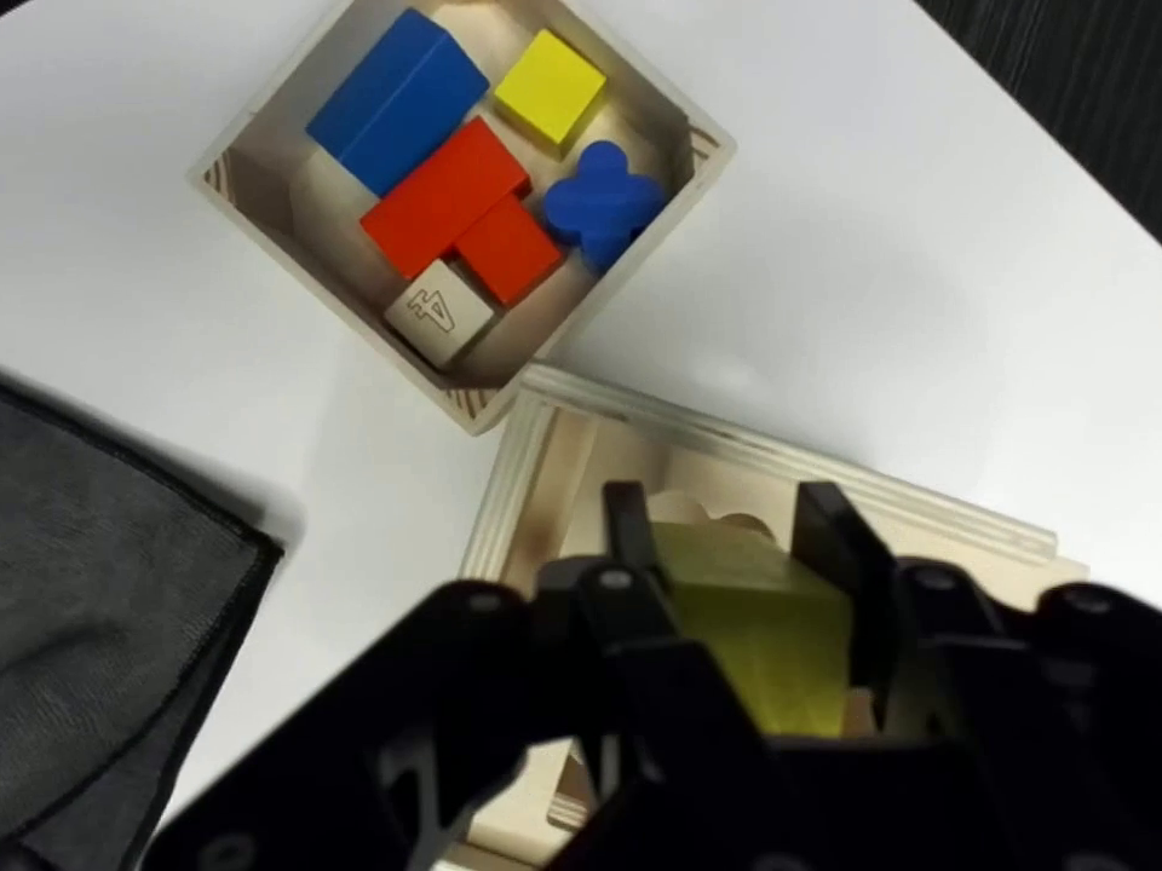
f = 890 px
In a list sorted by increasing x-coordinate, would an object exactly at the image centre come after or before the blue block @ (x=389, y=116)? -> After.
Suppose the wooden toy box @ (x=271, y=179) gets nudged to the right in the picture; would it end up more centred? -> Yes.
